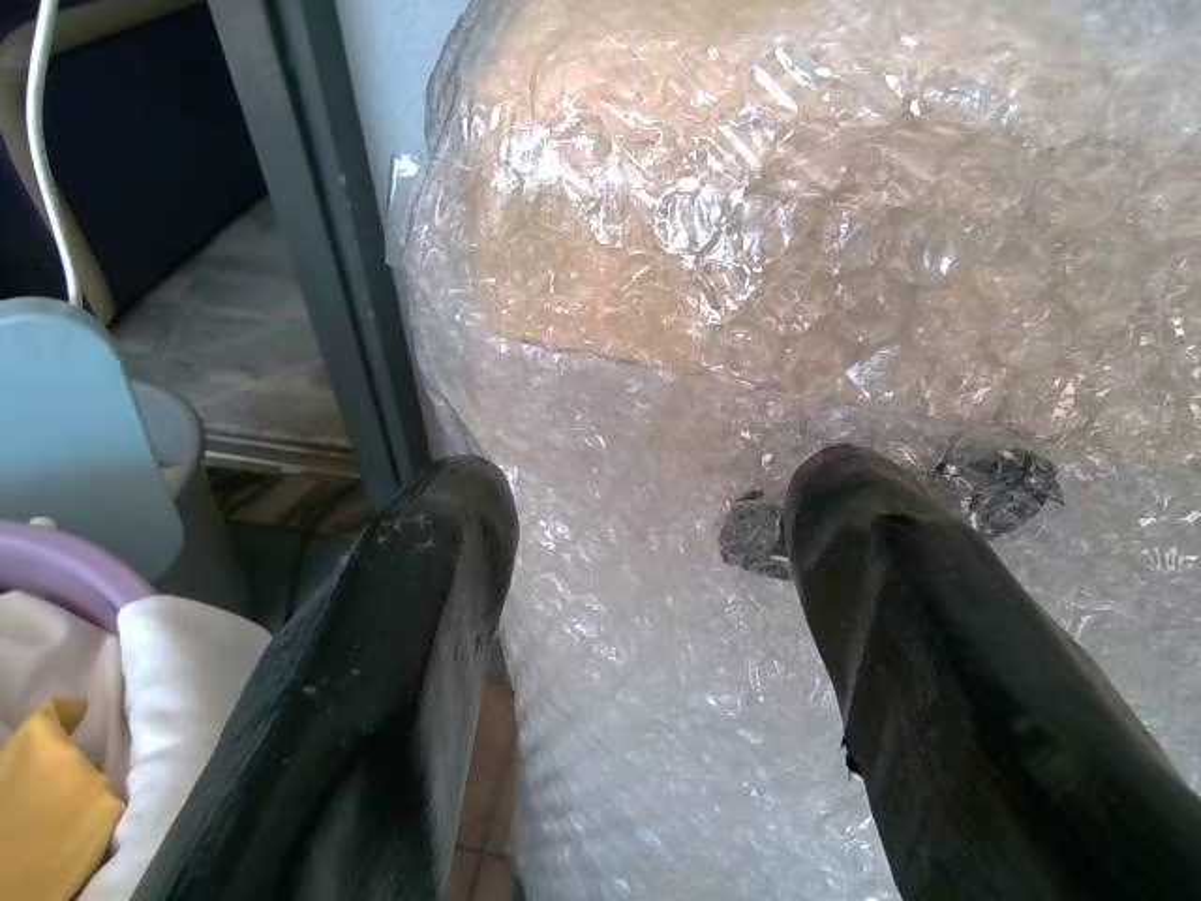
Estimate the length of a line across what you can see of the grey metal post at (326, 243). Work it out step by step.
Real size ≈ 9.2 cm
Opposite edges: (289, 255), (380, 227)
Apparent size = √((380 - 289)² + (255 - 227)²) = 95 px
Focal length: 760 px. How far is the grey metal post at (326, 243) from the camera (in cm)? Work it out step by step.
Depth = focal length × real size / apparent size = 760 × 9.2 / 95 = 73.6 cm
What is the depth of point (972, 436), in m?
0.11
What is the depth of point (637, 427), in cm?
12.5
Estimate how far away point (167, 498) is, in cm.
45.4
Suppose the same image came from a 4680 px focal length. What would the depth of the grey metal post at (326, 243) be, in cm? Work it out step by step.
Depth = focal length × real size / apparent size = 4680 × 9.2 / 95 = 453.2 cm
